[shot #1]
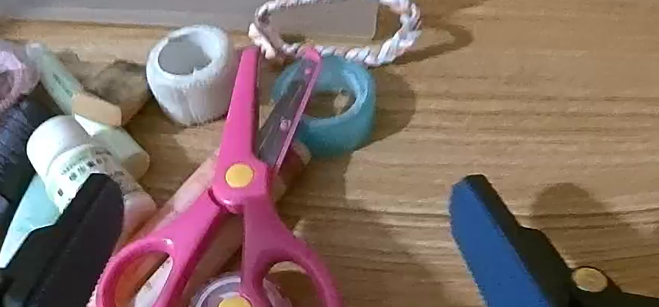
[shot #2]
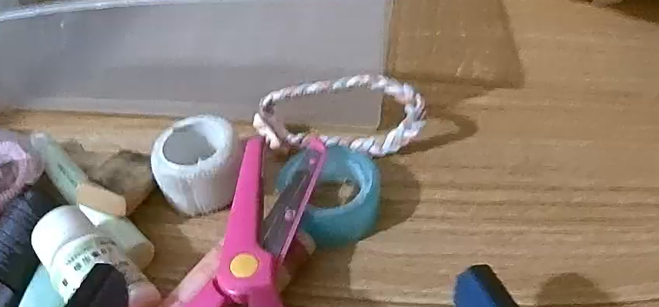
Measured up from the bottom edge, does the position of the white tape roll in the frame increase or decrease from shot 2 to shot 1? increase
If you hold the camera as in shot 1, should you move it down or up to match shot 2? up
